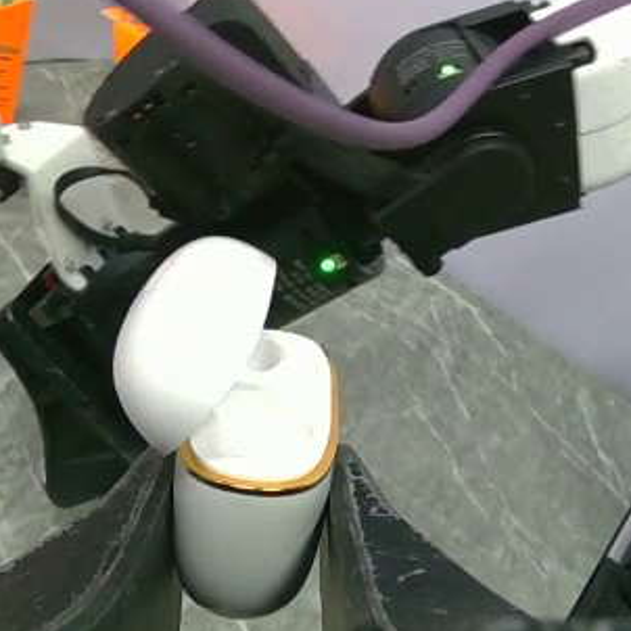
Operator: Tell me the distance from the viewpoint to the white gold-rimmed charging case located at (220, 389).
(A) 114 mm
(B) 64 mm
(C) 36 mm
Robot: A
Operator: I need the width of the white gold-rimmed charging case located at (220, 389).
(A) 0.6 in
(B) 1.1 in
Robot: B
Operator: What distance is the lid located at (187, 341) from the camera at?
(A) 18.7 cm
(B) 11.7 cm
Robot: B
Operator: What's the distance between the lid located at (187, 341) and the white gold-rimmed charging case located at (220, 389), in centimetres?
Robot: 0.9 cm.
